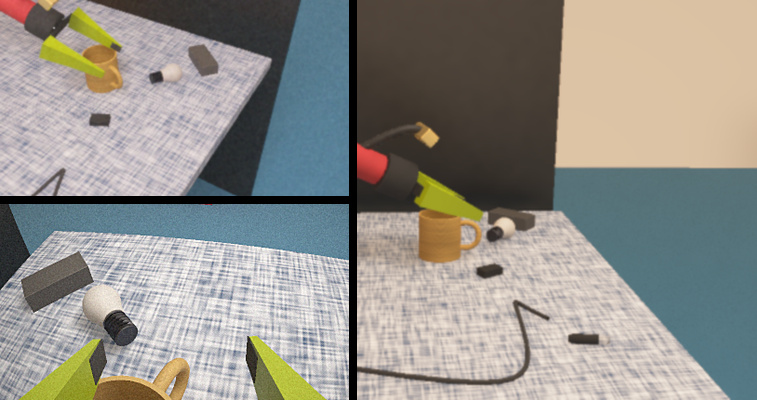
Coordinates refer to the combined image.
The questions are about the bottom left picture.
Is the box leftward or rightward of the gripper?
left
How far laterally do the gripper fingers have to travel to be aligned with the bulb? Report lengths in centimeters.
left by 6.7
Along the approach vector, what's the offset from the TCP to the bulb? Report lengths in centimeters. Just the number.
9.6
